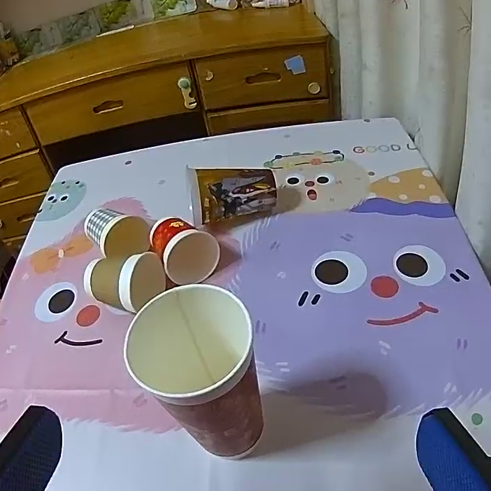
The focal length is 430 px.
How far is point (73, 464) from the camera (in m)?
0.392
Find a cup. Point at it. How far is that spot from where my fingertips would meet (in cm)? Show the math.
Where the fingertips would meet: at (241, 410), depth ≈ 12.9 cm
Cup: at (191, 253), depth ≈ 50.2 cm
Forward = object depth - fingertip depth = 50.2 - 12.9 = 37.3 cm
Right of the fingertips ≈ -5.5 cm
Down from the fingertips ≈ -8.1 cm
Total distance = √(forward² + right² + down²) = √(37.3² + (-5.5)² + (-8.1)²) = 38.6 cm
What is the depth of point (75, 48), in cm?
131.0
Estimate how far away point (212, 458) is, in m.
0.378
